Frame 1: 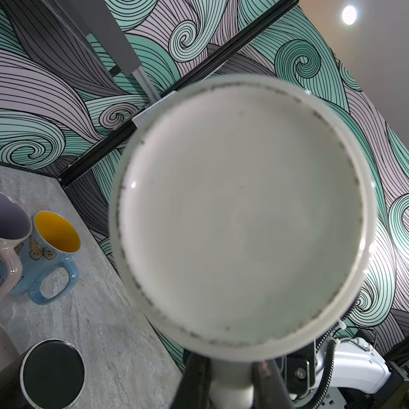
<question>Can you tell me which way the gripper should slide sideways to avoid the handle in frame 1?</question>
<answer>Right</answer>
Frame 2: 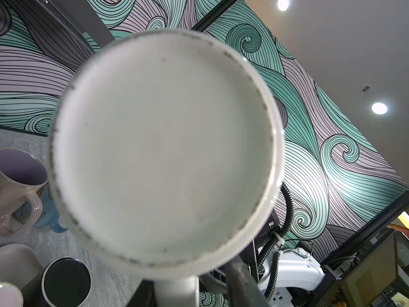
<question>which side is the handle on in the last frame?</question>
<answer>Left</answer>
